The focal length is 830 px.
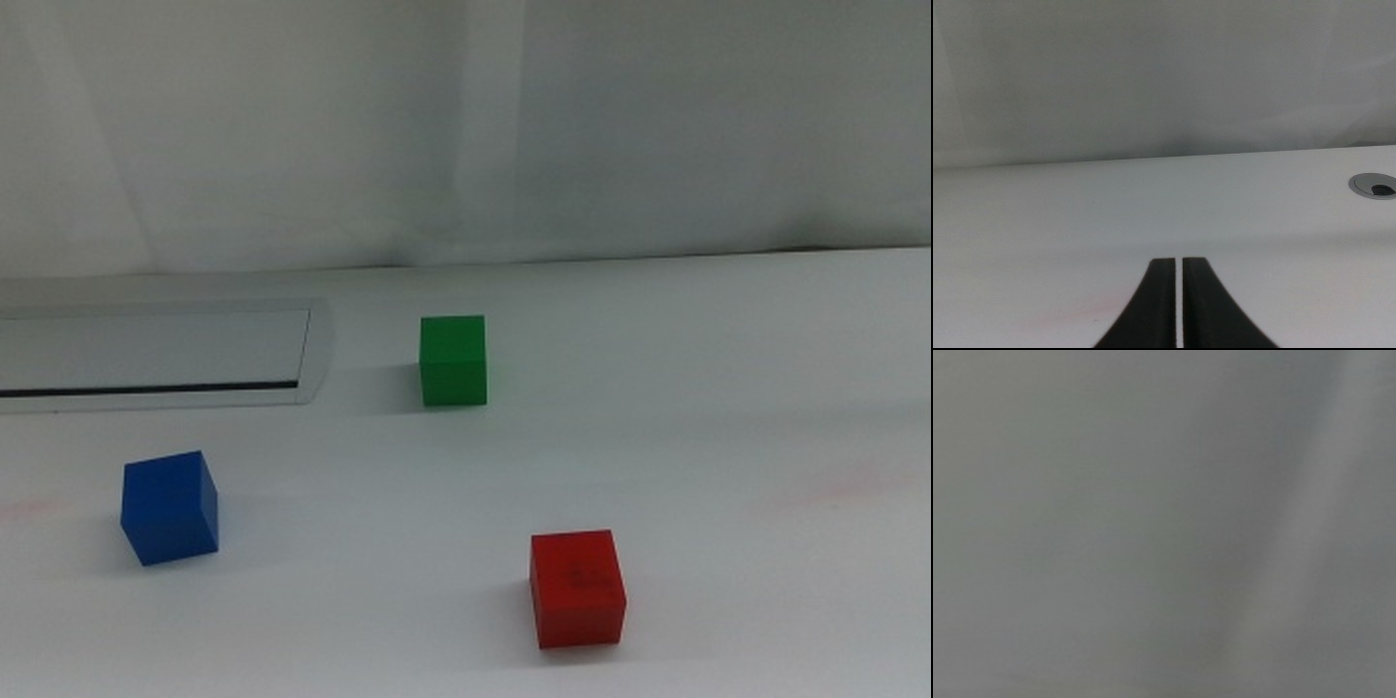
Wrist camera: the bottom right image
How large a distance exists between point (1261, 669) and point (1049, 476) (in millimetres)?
241

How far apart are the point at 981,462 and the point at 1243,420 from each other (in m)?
0.172

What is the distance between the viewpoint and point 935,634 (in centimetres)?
56.6

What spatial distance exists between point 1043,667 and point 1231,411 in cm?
22.8

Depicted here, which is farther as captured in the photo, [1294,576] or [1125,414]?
[1294,576]

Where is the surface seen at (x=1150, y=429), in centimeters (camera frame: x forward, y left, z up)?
(53.8, 1.0, 6.1)

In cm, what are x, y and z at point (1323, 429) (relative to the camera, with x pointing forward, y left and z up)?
(57.4, -10.6, 6.3)

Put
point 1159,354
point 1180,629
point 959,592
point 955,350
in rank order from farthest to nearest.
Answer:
point 1180,629
point 959,592
point 1159,354
point 955,350

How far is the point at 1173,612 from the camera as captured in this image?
0.607 m

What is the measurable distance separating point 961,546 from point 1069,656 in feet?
0.401

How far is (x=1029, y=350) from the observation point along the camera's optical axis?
0.493m

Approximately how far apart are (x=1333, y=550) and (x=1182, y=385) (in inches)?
7.12

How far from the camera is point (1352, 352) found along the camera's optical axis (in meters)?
0.554

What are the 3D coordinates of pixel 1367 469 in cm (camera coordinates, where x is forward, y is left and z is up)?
(60.1, -14.1, 3.7)

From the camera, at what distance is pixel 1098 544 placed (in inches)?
22.29

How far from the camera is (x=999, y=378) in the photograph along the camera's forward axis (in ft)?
1.625

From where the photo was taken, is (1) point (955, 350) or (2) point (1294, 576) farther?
(2) point (1294, 576)

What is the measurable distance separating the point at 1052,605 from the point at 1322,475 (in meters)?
0.208

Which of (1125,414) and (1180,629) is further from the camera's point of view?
(1180,629)

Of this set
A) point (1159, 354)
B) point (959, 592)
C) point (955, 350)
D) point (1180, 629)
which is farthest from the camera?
point (1180, 629)

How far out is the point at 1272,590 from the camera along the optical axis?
0.624 meters

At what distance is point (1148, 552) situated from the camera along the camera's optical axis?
0.578 meters

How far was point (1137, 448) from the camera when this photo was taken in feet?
1.774
